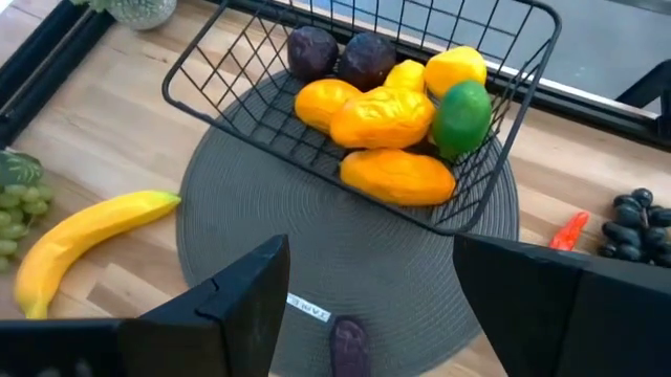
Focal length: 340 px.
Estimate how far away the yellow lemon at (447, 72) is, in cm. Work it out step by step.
True size ≈ 6.2 cm
Endpoints: (424, 79), (486, 62)
Size in the image = sqrt((486 - 424)^2 + (79 - 62)^2) = 64 px
Depth = focal length * true size / size in the image = 340 * 6.2 / 64 = 32.9 cm
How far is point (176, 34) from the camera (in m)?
0.482
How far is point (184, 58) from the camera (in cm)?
30.7
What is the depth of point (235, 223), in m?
0.377
